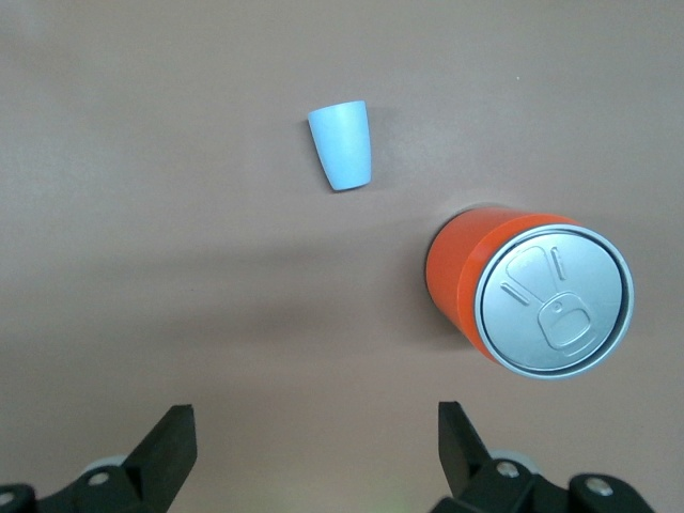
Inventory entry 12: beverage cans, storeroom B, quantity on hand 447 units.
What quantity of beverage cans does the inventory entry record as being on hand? The inventory entry records 447 units on hand.
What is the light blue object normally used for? It appears to be a cup, which is normally used for holding a drink.
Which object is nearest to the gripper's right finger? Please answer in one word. Can
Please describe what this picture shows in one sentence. The picture shows a small light blue cup and an orange can with a silver top on a plain greyish surface, with two black gripper fingers visible at the bottom edge.
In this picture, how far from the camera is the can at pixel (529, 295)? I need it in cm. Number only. 41.9
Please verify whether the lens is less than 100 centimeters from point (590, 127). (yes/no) Yes.
